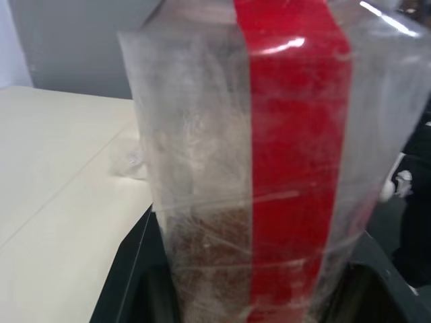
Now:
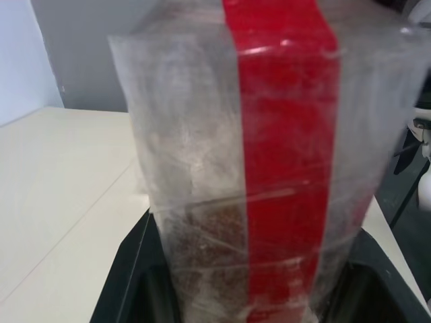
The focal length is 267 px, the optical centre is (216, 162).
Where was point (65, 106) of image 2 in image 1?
[35, 86]
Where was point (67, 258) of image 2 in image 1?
[40, 236]
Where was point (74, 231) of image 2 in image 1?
[47, 210]
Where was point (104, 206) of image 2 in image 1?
[77, 187]
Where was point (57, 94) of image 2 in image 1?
[26, 73]
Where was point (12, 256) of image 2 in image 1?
out of view
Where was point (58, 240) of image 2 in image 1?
[31, 219]
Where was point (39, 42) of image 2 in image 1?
[4, 14]
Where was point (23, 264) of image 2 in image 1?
out of view
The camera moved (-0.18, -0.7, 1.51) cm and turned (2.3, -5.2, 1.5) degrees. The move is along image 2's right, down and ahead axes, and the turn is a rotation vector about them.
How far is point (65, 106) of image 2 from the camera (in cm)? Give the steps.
Same point in image 1: (35, 86)
Lens distortion: small
With the camera's turn undone = (35, 86) rotated by (-2.3, 5.2, -1.5) degrees = (68, 105)
Shift in x = 68 − 65 = 3 px, too small to triangulate
Depth by eye ≈ 79.7 cm
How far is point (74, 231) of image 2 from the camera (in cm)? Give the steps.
Same point in image 1: (47, 210)
Lens distortion: small
With the camera's turn undone = (47, 210) rotated by (-2.3, 5.2, -1.5) degrees = (79, 222)
Shift in y = 222 − 231 = -9 px, too small to triangulate
Depth by eye ≈ 33.1 cm
